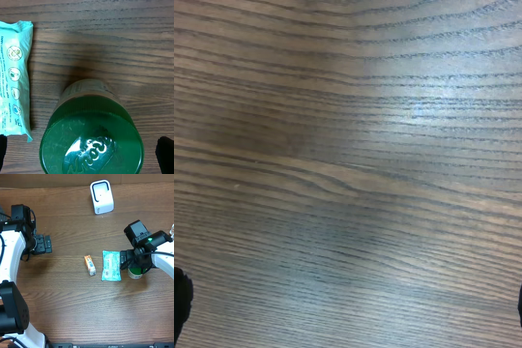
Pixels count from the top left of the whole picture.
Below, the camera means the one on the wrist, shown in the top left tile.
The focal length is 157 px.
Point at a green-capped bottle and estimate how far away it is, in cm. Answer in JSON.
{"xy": [91, 130], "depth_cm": 8.7}
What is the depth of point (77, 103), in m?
0.097
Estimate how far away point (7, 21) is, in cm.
15.7
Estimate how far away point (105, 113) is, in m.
0.087
